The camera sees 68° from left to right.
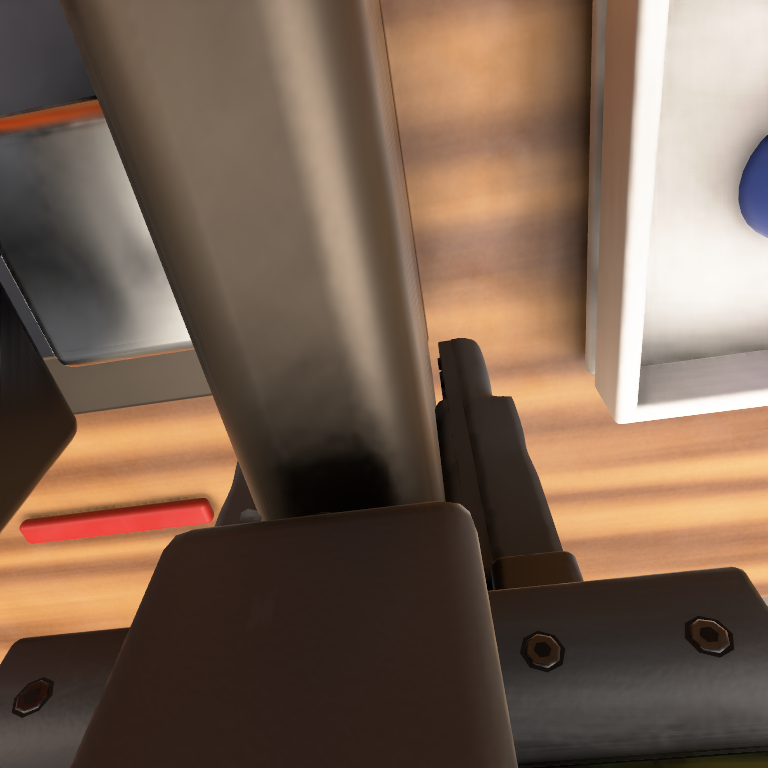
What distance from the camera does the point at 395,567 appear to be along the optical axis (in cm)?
4.9

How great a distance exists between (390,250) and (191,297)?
0.020m

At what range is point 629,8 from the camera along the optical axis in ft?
0.614

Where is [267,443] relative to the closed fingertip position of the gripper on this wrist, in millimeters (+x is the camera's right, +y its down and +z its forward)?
(-14, 4, -94)

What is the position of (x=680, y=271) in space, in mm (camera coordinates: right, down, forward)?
(140, -53, 269)

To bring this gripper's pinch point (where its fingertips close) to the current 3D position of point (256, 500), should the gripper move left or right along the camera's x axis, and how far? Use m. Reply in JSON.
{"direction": "left", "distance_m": 0.017}

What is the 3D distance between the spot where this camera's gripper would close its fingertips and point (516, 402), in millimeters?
188

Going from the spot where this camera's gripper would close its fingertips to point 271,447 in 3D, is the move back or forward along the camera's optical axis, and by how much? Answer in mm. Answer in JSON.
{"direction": "back", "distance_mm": 94}

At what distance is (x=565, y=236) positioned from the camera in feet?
0.916

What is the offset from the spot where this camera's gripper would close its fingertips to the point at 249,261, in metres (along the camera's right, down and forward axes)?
(-0.013, -0.014, -0.105)

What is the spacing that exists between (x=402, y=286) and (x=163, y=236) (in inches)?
0.93

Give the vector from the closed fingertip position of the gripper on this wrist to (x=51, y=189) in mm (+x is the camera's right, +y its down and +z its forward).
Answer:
(-98, -59, 8)

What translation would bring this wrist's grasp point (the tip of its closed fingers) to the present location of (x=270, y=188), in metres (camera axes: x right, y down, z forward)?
(-0.011, -0.019, -0.109)

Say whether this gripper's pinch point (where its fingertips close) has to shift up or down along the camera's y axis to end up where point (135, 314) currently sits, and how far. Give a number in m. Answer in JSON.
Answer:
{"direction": "up", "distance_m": 0.025}

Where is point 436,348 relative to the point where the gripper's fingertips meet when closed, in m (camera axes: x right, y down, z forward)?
(0.028, -0.022, 0.154)

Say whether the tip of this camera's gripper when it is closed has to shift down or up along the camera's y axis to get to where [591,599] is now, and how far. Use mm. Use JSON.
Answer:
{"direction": "down", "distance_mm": 23}

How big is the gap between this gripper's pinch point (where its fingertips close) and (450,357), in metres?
0.025

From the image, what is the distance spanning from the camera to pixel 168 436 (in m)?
0.346

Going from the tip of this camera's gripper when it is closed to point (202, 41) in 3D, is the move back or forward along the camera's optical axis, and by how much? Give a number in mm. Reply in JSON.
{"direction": "back", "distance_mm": 115}

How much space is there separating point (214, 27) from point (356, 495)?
0.158ft
